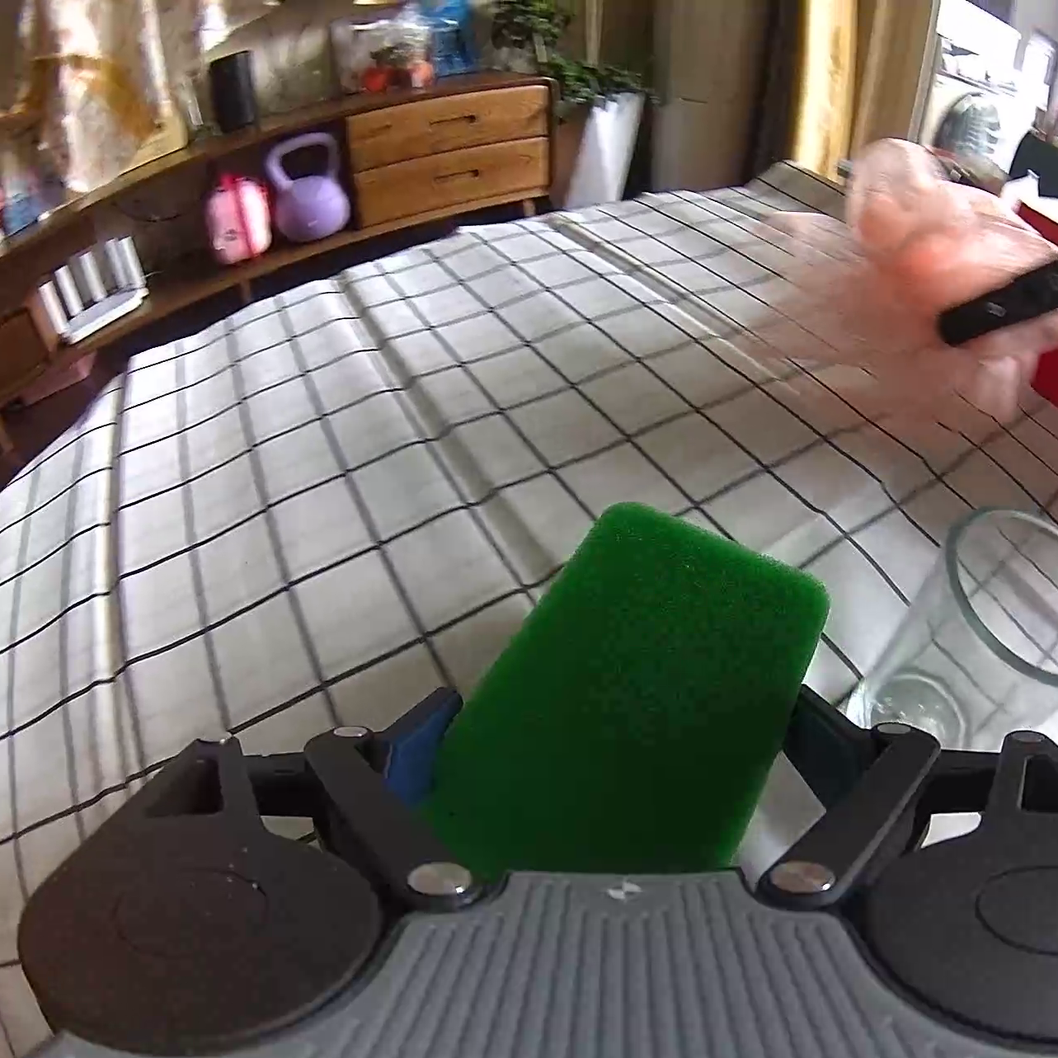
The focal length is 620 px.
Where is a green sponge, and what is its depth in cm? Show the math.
Position in the image: (621, 739)
Opposite edges: (496, 661), (766, 776)
Apparent size = √((766 − 496)² + (776 − 661)²) = 293 px
True size ≈ 6.2 cm
Depth = focal length × true size / apparent size = 620 × 6.2 / 293 = 13.1 cm
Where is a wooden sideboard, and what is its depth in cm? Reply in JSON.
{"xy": [465, 143], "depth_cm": 117.2}
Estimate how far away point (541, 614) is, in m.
0.135
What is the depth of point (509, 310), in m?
0.324
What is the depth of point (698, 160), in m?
1.488
